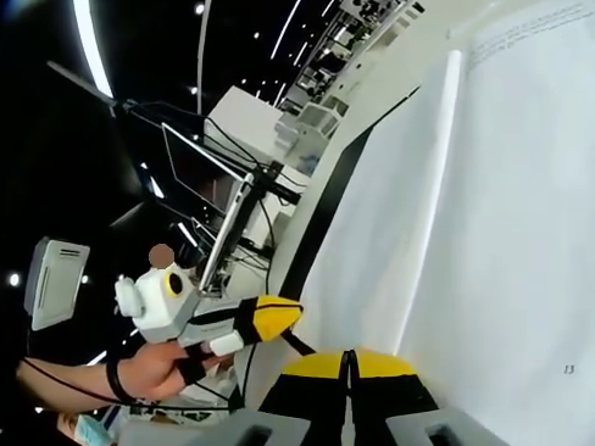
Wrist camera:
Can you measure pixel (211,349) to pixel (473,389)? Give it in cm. About 22.5 cm
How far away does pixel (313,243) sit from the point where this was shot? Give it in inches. About 13.0 in
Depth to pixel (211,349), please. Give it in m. About 0.217 m
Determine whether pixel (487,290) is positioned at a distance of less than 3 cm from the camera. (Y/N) N
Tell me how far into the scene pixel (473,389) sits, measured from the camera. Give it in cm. About 5.4 cm
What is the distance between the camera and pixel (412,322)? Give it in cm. About 9.8 cm
